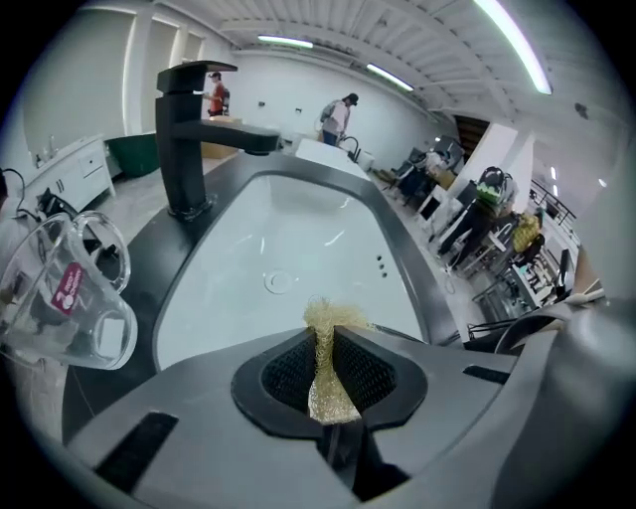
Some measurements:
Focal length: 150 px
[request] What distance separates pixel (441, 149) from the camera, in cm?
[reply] 273.1 centimeters or so.
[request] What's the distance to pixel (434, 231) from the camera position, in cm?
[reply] 232.3 centimeters from the camera.
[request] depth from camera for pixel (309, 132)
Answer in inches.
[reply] Maybe 151.1 inches.
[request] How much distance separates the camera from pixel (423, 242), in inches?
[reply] Somewhere near 91.4 inches.
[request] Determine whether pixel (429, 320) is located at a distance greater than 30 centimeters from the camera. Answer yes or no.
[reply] no
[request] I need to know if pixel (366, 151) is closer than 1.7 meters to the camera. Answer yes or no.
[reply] no
